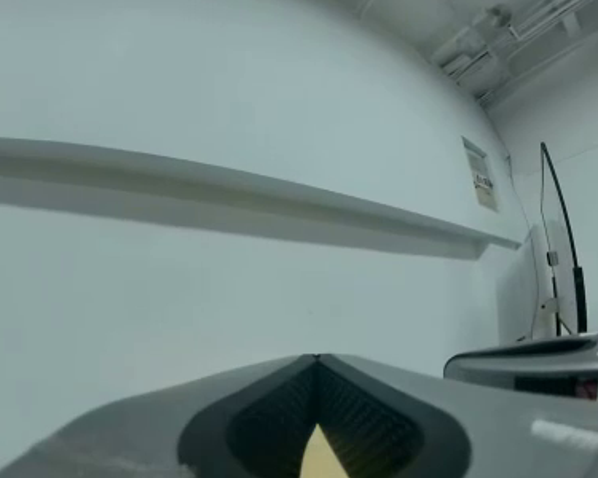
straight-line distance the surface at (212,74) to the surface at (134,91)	26.4 centimeters.
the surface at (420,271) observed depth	112.0 centimeters.
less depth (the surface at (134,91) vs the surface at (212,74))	The surface at (134,91).
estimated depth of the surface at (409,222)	108.7 centimeters.
